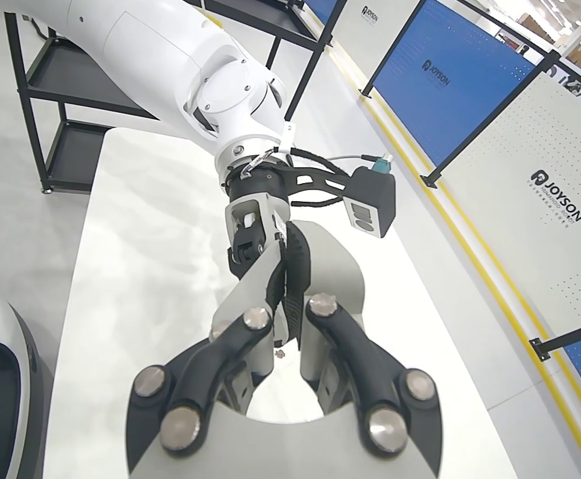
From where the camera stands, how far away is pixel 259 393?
0.349m

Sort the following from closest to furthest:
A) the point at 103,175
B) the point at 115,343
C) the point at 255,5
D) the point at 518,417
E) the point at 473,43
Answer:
the point at 115,343, the point at 103,175, the point at 255,5, the point at 518,417, the point at 473,43

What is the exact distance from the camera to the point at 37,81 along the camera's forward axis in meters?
0.602

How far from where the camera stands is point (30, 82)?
0.582m

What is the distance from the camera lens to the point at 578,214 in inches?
43.78

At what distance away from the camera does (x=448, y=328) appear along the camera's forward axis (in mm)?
1119

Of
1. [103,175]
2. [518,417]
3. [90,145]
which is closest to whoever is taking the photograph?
[103,175]

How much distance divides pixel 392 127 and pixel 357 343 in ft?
6.413

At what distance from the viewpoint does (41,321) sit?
62.5cm

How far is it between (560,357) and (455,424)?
1323 millimetres

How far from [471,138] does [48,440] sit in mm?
1798

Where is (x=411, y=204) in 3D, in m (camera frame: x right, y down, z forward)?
(0.644, -0.189, 1.464)

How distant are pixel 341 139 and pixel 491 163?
0.777 meters

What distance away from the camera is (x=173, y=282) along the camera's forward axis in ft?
1.200

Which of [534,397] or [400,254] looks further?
[534,397]

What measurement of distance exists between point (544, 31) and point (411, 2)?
3270mm

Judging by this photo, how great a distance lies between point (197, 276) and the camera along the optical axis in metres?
0.388

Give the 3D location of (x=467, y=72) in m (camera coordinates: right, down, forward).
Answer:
(0.966, -0.904, 1.394)

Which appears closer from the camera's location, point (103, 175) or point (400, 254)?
point (103, 175)

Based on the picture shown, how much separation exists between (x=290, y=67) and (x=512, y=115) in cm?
124.6

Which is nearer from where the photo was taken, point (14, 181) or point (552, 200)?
point (14, 181)

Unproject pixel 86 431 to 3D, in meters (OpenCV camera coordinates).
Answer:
(-0.174, 0.165, 0.253)

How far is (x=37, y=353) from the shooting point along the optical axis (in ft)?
1.788
